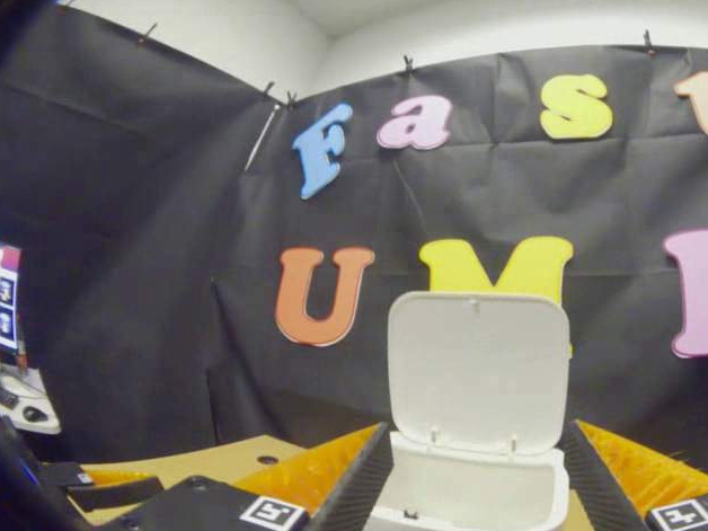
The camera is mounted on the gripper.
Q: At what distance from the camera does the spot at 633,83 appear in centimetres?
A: 61.8 cm
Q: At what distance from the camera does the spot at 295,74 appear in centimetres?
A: 167.7 cm
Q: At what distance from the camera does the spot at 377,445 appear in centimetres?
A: 13.0 cm
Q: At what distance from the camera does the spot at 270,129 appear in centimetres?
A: 138.8 cm
